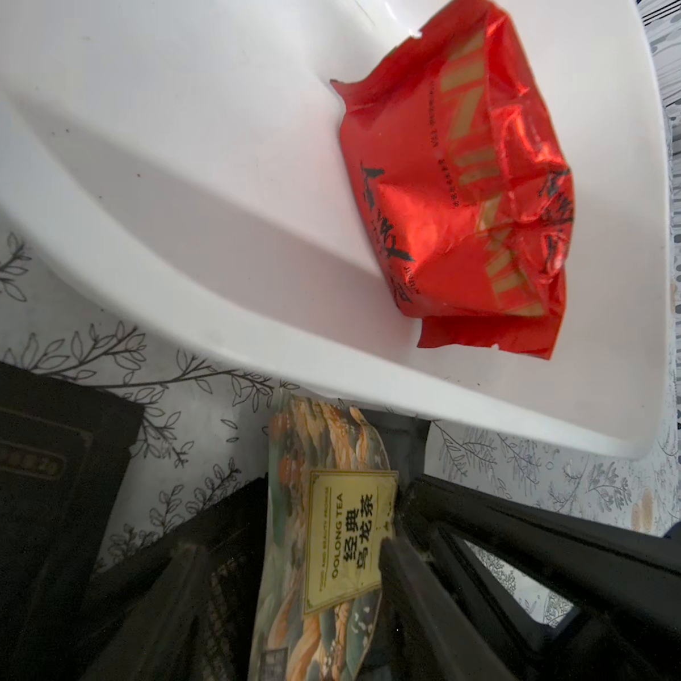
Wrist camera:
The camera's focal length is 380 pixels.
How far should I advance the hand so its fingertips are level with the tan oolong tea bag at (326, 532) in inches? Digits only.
0.7
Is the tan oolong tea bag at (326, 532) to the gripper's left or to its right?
right
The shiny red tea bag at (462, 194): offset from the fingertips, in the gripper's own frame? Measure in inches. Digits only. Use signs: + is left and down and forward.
(-2.0, -2.9, 2.1)
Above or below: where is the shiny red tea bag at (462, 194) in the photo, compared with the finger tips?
above
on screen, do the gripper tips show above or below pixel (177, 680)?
above
